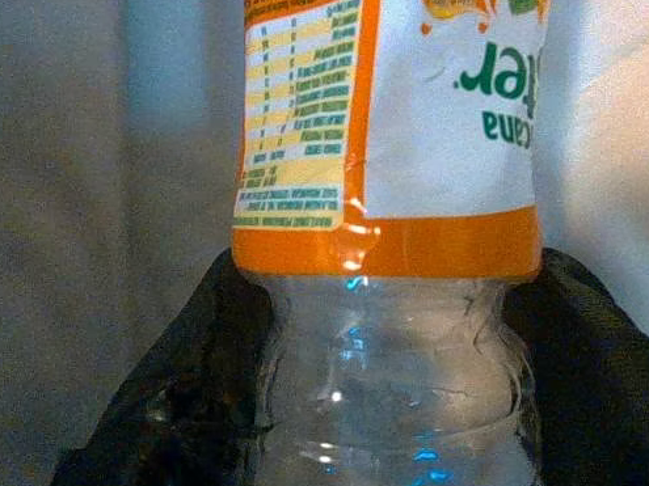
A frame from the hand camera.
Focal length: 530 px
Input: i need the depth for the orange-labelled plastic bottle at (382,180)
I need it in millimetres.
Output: The camera is 65 mm from the orange-labelled plastic bottle at (382,180).
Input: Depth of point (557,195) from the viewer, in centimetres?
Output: It's roughly 9.4 cm from the lens.
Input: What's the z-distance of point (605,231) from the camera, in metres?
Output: Maybe 0.091 m.
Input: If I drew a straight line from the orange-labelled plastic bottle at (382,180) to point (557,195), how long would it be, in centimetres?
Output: I get 4.6 cm.
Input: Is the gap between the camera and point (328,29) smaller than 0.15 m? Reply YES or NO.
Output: YES
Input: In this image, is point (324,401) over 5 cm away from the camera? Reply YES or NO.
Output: YES
